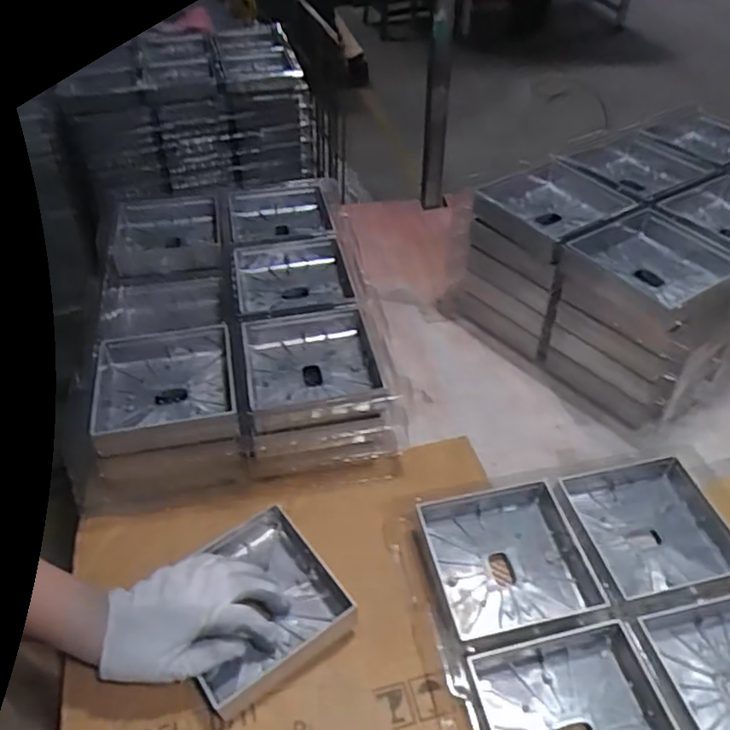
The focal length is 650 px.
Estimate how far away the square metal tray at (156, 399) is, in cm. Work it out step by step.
Endpoints: (92, 402), (233, 382)
Actual size ≈ 14.5 cm
Size in pixels = √((233 − 92)² + (402 − 382)²) = 142 px
Depth = focal length × actual size ÷ size in pixels = 650 × 14.5 ÷ 142 = 66.4 cm
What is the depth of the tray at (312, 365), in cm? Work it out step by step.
Endpoints: (247, 369), (371, 351)
Actual size ≈ 13.2 cm
Size in pixels = √((371 − 247)² + (369 − 351)²) = 125 px
Depth = focal length × actual size ÷ size in pixels = 650 × 13.2 ÷ 125 = 68.6 cm
